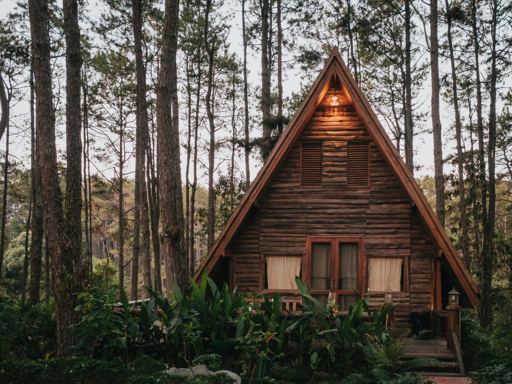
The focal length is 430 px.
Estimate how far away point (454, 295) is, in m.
8.695
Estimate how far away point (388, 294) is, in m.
9.133
